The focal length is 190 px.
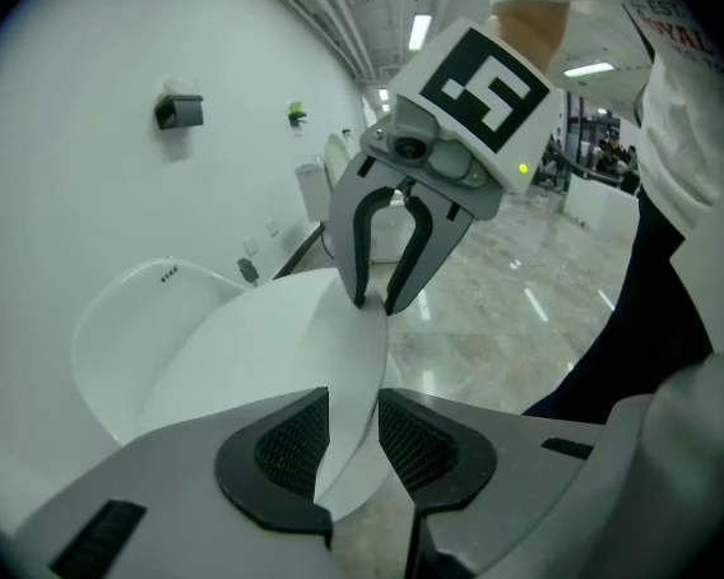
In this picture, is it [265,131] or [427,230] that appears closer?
[427,230]

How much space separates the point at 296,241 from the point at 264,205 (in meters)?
0.424

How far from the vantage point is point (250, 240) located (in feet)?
3.133

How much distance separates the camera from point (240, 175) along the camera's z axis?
829mm

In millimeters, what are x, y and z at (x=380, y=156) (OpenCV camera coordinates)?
(13, -91, 117)

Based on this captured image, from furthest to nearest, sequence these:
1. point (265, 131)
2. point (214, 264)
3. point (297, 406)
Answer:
point (265, 131), point (214, 264), point (297, 406)

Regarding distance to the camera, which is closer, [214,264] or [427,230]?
[427,230]

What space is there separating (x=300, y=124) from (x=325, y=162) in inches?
37.29

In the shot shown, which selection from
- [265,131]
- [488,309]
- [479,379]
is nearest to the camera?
[479,379]

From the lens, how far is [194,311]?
343 millimetres

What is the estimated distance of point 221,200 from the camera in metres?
0.736

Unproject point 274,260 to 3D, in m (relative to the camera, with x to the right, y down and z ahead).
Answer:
(-0.566, -0.190, 1.178)

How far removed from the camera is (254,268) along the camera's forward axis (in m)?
0.746

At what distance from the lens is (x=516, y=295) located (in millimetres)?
905

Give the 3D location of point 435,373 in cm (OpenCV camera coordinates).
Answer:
(27.4, 30.7, 66.0)

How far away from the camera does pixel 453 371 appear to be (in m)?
0.653

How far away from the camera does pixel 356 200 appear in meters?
0.131

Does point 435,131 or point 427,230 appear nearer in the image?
point 435,131

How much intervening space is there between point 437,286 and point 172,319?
111.6 centimetres

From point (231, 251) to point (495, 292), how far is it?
138.8 centimetres

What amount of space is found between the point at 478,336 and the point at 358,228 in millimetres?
834

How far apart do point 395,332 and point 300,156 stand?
1598 mm

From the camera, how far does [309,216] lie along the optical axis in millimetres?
1119
